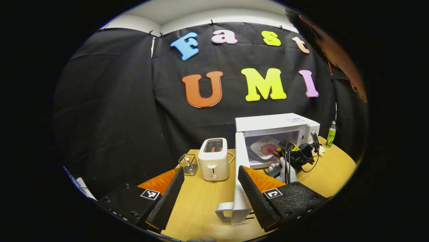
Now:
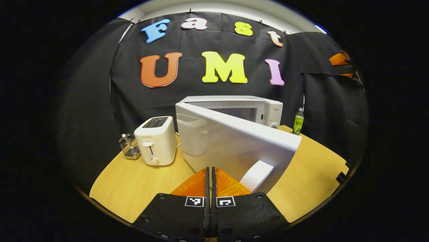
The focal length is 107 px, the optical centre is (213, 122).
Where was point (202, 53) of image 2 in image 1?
[241, 71]
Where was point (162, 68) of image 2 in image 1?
[206, 88]
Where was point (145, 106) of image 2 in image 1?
[194, 125]
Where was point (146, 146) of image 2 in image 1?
[210, 168]
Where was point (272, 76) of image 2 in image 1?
[307, 88]
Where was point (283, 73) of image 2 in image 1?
[316, 83]
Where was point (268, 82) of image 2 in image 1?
[305, 95]
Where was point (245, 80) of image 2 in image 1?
[284, 96]
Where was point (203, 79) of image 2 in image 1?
[247, 98]
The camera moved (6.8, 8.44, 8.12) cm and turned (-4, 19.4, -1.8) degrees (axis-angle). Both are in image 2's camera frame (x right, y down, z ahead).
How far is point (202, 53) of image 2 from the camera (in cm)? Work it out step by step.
Match in image 1: (241, 71)
Lens distortion: too large to triangulate
Estimated depth ≈ 62.3 cm
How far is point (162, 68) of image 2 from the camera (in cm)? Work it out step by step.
Match in image 1: (206, 88)
Lens distortion: too large to triangulate
Estimated depth ≈ 58.6 cm
